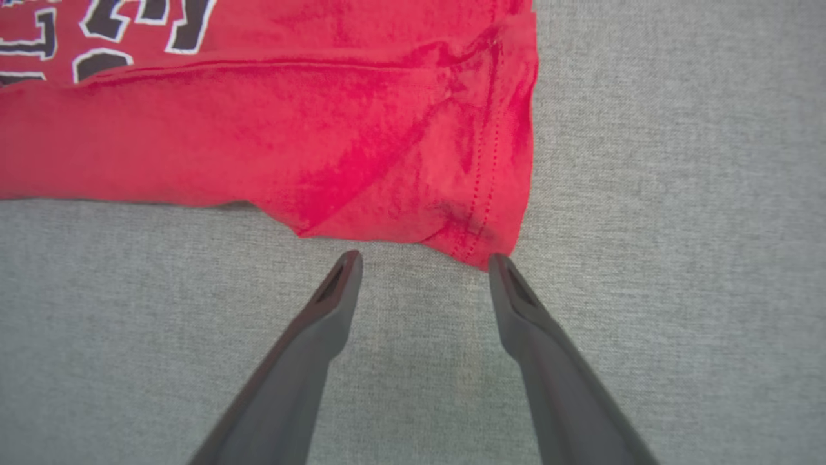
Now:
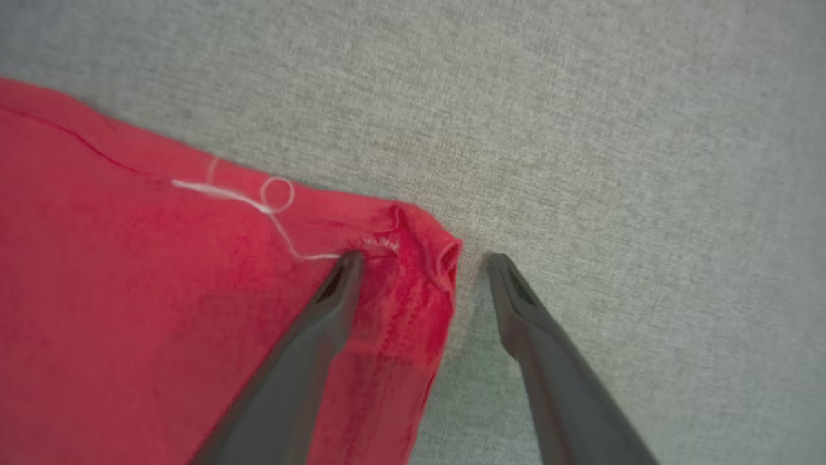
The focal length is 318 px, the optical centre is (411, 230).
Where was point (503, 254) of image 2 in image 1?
moved
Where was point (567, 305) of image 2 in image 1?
[721, 18]
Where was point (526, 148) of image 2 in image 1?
out of view
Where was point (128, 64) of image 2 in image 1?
out of view
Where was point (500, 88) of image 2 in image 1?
out of view
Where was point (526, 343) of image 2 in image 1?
on the gripper
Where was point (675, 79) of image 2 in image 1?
out of view
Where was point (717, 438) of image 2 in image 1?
out of view
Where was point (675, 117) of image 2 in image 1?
out of view
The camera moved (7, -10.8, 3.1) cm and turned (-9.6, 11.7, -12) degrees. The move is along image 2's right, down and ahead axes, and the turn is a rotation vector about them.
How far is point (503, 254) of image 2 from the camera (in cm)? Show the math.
Same point in image 1: it moved, so can't triangulate
Depth by eye ≈ 9.7 cm
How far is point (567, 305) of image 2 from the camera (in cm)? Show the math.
Same point in image 1: (721, 18)
Lens distortion: too large to triangulate
Depth by eye ≈ 10.4 cm
